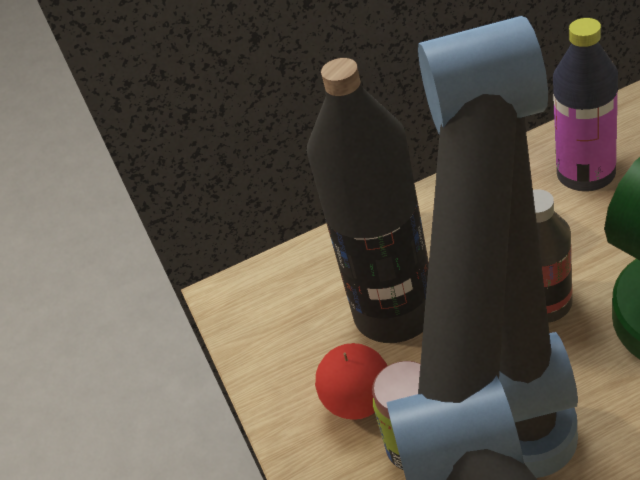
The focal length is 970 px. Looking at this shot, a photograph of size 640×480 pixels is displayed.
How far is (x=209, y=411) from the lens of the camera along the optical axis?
2.073 m

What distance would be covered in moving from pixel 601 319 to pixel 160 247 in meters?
0.602

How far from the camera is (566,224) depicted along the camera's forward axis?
0.903 metres

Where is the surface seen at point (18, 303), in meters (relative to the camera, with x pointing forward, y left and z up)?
(2.425, 0.757, -0.159)

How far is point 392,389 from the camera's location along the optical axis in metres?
0.822

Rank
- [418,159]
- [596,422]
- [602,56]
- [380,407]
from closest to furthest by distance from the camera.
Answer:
1. [380,407]
2. [596,422]
3. [602,56]
4. [418,159]

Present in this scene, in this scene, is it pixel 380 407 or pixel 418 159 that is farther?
pixel 418 159

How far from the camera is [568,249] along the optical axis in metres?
0.902

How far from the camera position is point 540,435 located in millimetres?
828

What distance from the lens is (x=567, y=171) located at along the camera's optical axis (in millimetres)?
1064

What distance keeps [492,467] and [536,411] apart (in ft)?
0.795

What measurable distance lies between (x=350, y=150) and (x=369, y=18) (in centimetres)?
44.0

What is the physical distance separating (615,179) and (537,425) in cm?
37.2

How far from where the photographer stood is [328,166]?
32.39 inches

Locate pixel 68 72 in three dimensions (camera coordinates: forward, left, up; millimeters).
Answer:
(3125, 814, 542)

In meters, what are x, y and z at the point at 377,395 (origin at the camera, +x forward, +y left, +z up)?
(0.821, -0.049, -0.132)

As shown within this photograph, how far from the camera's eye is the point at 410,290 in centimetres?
93.2

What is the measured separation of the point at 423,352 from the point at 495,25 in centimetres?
21.7

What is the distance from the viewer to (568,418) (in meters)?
0.840

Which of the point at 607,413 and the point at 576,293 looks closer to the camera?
the point at 607,413

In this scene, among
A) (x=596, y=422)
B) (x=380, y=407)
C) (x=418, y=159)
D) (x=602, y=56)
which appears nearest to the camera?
(x=380, y=407)

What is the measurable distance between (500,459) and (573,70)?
53.0cm

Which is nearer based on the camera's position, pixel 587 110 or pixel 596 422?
pixel 596 422
